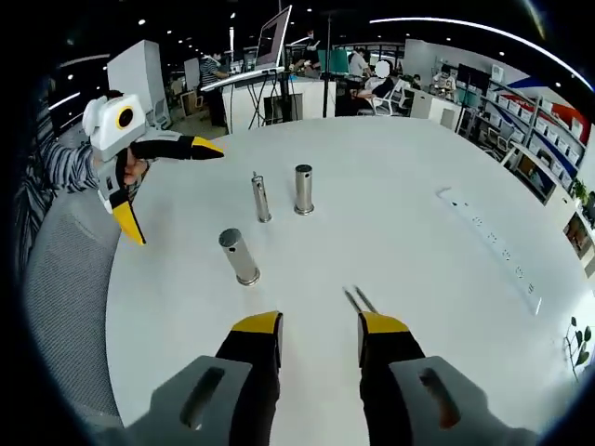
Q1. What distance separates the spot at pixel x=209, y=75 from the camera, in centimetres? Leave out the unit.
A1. 243.0

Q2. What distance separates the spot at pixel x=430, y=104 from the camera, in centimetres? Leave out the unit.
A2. 218.1

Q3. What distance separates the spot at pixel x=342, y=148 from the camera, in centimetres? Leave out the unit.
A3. 40.8

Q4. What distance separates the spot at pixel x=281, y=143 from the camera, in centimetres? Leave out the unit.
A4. 42.4

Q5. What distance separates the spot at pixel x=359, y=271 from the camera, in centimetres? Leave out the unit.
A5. 20.2

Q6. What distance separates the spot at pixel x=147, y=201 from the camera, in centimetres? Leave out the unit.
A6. 29.3

